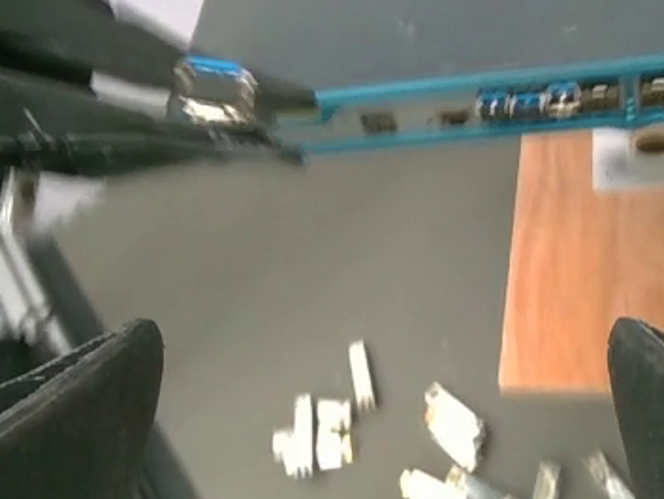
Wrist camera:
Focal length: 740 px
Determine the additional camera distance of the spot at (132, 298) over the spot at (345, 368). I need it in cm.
14.6 centimeters
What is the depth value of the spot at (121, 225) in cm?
82.1 centimeters
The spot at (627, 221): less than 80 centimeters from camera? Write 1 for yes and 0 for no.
1
